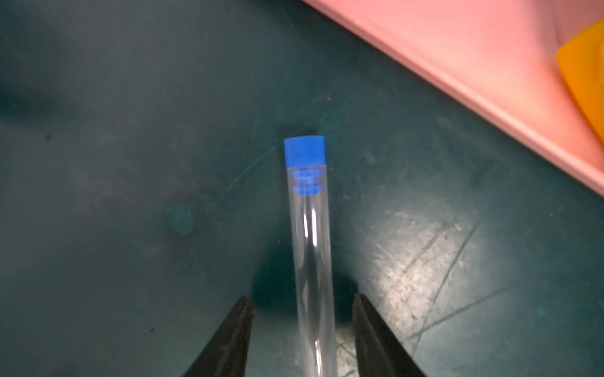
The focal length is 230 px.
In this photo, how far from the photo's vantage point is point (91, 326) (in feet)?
0.354

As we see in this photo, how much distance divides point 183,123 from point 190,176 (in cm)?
2.1

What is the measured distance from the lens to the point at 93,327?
0.353 ft

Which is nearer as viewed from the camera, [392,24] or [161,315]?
[392,24]

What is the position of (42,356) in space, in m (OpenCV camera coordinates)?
(-0.127, 0.077, 0.111)

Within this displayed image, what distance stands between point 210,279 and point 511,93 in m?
0.134

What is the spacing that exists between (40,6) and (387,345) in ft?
0.600

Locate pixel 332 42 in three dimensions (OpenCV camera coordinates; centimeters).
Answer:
(1.2, -5.3, 8.6)

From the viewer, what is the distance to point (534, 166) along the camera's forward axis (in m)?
0.083

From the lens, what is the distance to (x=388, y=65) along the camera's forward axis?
8.5 centimetres

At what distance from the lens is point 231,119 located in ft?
0.306

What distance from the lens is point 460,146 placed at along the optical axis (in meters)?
0.085

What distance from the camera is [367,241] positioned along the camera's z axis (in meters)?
0.092

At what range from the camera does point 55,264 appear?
0.351 ft

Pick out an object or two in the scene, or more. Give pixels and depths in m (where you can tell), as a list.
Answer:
- green mat [122, 164]: 0.100 m
- blue stopper [305, 153]: 0.083 m
- clear test tube [312, 267]
- pink tray [471, 59]: 0.078 m

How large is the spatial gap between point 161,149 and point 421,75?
0.107 meters

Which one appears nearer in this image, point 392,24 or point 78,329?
point 392,24
